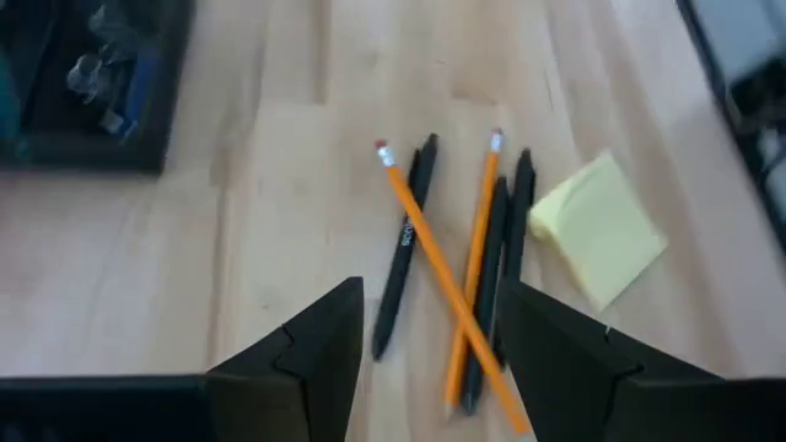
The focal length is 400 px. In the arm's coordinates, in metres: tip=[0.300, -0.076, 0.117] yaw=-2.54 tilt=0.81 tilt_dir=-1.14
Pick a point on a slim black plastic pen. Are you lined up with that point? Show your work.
Slim black plastic pen: pixel (402, 251)
Where the gripper would land if it went straight down: (376, 355)
Offset right in the image: about 0.014 m
Offset up in the image: about 0.059 m
Image right, in the arm's axes = (cos(yaw), sin(yaw)) = (cos(-2.54), sin(-2.54)) = (-0.824, -0.566)
Image up, in the arm's axes = (-sin(yaw), cos(yaw)) = (0.566, -0.824)
Move = offset right * image right + offset up * image up = 0.014 * (-0.824, -0.566) + 0.059 * (0.566, -0.824) = (0.022, -0.057) m
Goal = tip + move = (0.300, -0.076) + (0.022, -0.057) = (0.322, -0.133) m
Length of the move = sqrt(0.022^2 + (-0.057)^2) = 0.061 m
Lined up (within 0.02 m)? 0.061 >= 0.02, so no
